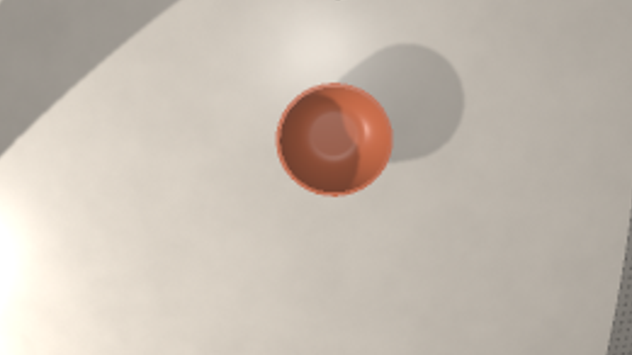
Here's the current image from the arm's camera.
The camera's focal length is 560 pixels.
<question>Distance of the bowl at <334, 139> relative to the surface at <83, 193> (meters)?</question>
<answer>Approximately 0.214 m</answer>
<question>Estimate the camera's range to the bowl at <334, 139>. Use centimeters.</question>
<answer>Approximately 43.4 cm</answer>
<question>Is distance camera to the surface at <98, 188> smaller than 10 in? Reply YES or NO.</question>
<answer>NO</answer>
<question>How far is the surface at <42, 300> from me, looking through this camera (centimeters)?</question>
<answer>Approximately 47.8 cm</answer>
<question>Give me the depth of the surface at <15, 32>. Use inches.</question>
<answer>Approximately 16.1 in</answer>
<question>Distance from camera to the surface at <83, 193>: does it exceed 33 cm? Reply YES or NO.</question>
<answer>YES</answer>
